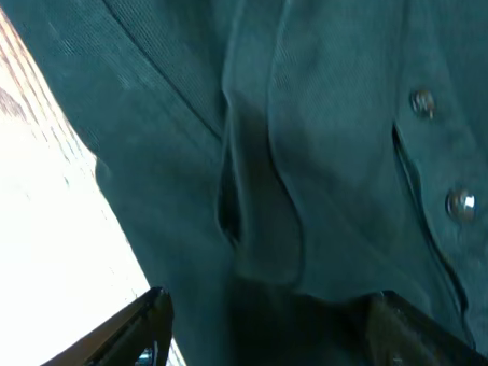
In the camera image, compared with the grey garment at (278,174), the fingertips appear lower.
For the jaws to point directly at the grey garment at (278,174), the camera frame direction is up.
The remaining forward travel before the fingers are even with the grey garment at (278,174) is 30 millimetres.
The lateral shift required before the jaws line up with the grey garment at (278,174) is 3 millimetres right.
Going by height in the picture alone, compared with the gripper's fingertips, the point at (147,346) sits lower.
